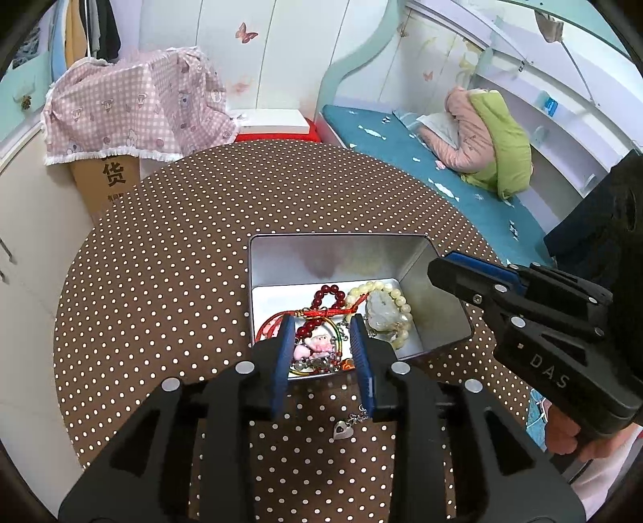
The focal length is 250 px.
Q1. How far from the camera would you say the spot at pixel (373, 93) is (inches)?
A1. approximately 52.9 in

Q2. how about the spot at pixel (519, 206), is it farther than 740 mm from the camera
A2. yep

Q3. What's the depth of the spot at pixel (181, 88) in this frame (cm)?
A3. approximately 73.3 cm

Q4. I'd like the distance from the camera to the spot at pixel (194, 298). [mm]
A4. approximately 190 mm

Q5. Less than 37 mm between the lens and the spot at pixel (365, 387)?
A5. nope

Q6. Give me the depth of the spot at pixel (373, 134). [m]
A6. approximately 1.190 m

